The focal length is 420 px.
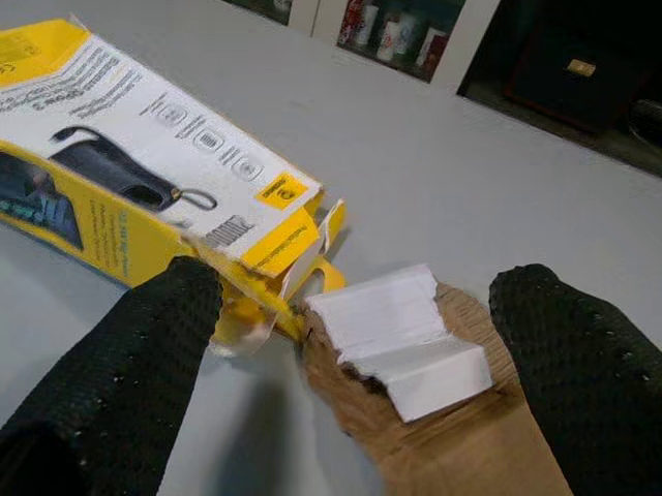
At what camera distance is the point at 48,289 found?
0.507 ft

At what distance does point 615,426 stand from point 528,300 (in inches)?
1.18

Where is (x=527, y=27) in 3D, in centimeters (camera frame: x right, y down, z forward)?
(43.3, -49.6, 94.5)

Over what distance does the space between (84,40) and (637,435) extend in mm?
283

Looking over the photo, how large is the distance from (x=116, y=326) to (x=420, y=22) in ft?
3.507

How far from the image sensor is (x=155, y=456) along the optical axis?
0.067m

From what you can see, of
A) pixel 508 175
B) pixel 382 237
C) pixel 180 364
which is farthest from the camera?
pixel 508 175

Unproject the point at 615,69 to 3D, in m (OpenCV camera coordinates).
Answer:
(0.570, -0.360, 0.853)

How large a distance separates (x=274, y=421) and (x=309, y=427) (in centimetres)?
1.2

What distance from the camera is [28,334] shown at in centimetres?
14.0

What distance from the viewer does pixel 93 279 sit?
0.164 metres

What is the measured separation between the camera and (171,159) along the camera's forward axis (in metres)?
0.196

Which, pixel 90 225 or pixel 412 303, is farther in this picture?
pixel 412 303

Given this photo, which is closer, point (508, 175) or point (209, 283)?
point (209, 283)

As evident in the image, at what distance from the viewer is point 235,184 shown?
7.74 inches

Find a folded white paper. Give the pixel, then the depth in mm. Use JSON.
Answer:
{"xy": [398, 335], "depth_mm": 173}

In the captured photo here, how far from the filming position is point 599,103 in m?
0.896

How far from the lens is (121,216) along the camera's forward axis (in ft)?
0.441
